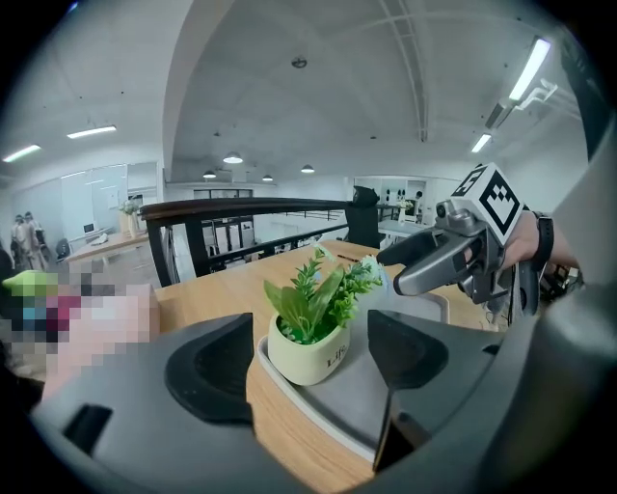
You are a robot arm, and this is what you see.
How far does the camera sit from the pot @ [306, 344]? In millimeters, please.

144 mm

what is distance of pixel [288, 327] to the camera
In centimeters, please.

16.5 cm

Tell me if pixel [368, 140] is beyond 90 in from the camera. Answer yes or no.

yes

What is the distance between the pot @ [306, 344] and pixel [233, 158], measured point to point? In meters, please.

4.351 m

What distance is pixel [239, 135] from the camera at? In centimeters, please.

403.8 cm

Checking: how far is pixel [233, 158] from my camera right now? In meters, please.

3.216 m

